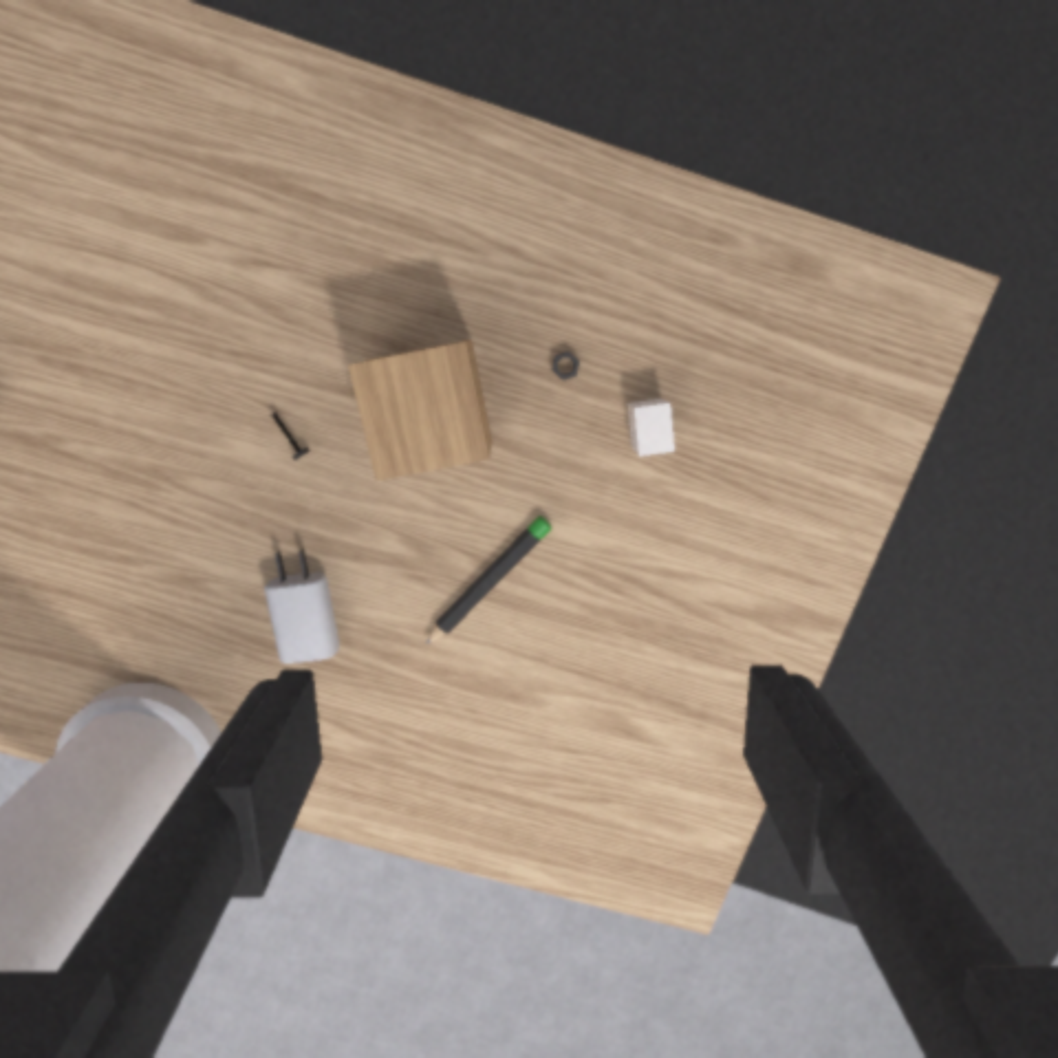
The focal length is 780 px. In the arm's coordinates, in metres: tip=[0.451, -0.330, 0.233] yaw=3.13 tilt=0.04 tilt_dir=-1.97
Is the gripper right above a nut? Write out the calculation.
Nut: at (571, 373)
Going straight down, the gripper lands at: (520, 462)
Gap right in the picture ≈ 0.027 m
Gap up in the picture ≈ 0.046 m
Picture right, in the arm's axes = (cos(yaw), sin(yaw)) = (cos(3.13), sin(3.13)) = (-1.000, 0.012)
Picture up, in the arm's axes = (-sin(yaw), cos(yaw)) = (-0.012, -1.000)
Move = gap right × picture right + gap up × picture up = 0.027 × (-1.000, 0.012) + 0.046 × (-0.012, -1.000) = (-0.028, -0.046) m
Target = tip + move = (0.451, -0.330) + (-0.028, -0.046) = (0.423, -0.376) m
Length of the move = √((-0.028)² + (-0.046)²) = 0.054 m
Lined up (within 0.02 m)? 0.054 ≥ 0.02, so no
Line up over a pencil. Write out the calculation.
Pencil: at (490, 578)
Going straight down, the gripper lands at: (520, 462)
Gap right in the picture ≈ -0.017 m
Gap up in the picture ≈ -0.060 m
Picture right, in the arm's axes = (cos(yaw), sin(yaw)) = (cos(3.13), sin(3.13)) = (-1.000, 0.012)
Picture up, in the arm's axes = (-sin(yaw), cos(yaw)) = (-0.012, -1.000)
Move = gap right × picture right + gap up × picture up = -0.017 × (-1.000, 0.012) + (-0.060) × (-0.012, -1.000) = (0.018, 0.060) m
Target = tip + move = (0.451, -0.330) + (0.018, 0.060) = (0.469, -0.270) m
Length of the move = √(0.018² + 0.060²) = 0.063 m
Lined up already (within 0.02 m)? 0.063 ≥ 0.02, so no
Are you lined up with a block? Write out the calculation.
Block: at (422, 411)
Going straight down, the gripper lands at: (520, 462)
Gap right in the picture ≈ -0.043 m
Gap up in the picture ≈ 0.034 m
Picture right, in the arm's axes = (cos(yaw), sin(yaw)) = (cos(3.13), sin(3.13)) = (-1.000, 0.012)
Picture up, in the arm's axes = (-sin(yaw), cos(yaw)) = (-0.012, -1.000)
Move = gap right × picture right + gap up × picture up = -0.043 × (-1.000, 0.012) + 0.034 × (-0.012, -1.000) = (0.043, -0.035) m
Target = tip + move = (0.451, -0.330) + (0.043, -0.035) = (0.494, -0.365) m
Length of the move = √(0.043² + (-0.035)²) = 0.055 m
Lined up (within 0.02 m)? 0.055 ≥ 0.02, so no
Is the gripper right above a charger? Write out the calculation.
Charger: at (303, 613)
Going straight down, the gripper lands at: (520, 462)
Gap right in the picture ≈ -0.116 m
Gap up in the picture ≈ -0.074 m
Picture right, in the arm's axes = (cos(yaw), sin(yaw)) = (cos(3.13), sin(3.13)) = (-1.000, 0.012)
Picture up, in the arm's axes = (-sin(yaw), cos(yaw)) = (-0.012, -1.000)
Move = gap right × picture right + gap up × picture up = -0.116 × (-1.000, 0.012) + (-0.074) × (-0.012, -1.000) = (0.117, 0.073) m
Target = tip + move = (0.451, -0.330) + (0.117, 0.073) = (0.568, -0.257) m
Length of the move = √(0.117² + 0.073²) = 0.138 m
Lined up (within 0.02 m)? 0.138 ≥ 0.02, so no
